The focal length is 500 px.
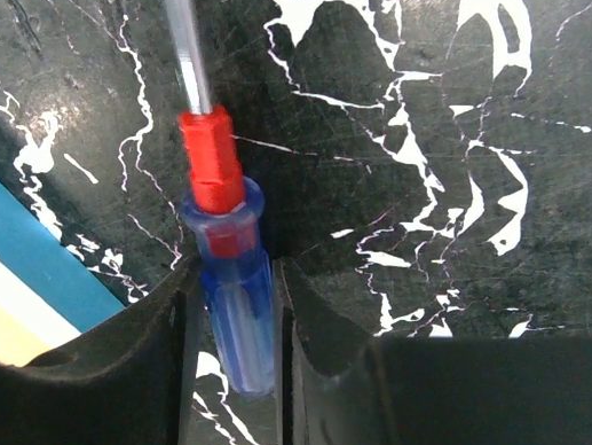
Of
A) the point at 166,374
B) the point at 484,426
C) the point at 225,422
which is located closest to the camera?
the point at 484,426

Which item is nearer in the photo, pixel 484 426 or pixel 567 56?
pixel 484 426

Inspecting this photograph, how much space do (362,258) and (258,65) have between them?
0.065 m

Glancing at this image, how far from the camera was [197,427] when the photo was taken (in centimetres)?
21.9

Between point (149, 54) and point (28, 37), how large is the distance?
2.8cm

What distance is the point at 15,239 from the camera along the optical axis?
135 millimetres

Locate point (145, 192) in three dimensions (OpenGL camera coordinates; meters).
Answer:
(-0.042, 0.008, -0.135)

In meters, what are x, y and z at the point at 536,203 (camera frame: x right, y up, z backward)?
(0.062, 0.005, -0.132)

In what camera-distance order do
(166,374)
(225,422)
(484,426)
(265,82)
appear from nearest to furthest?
(484,426) → (166,374) → (265,82) → (225,422)

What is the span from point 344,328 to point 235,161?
0.158ft

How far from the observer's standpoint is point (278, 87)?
114mm

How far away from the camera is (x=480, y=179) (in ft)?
0.421

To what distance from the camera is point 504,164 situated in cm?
12.5

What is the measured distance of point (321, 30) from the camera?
105mm

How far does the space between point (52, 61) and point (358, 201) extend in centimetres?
8.4

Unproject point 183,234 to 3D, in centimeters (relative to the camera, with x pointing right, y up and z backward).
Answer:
(-3.3, -0.4, -14.5)

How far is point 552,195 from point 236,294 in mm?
87

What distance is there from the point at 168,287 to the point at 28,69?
0.203ft

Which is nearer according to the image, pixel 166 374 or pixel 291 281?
pixel 166 374

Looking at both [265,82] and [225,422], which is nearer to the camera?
[265,82]

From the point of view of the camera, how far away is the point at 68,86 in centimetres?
11.5

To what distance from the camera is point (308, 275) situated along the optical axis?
15.3 cm

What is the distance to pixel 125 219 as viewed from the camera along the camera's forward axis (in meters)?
0.142
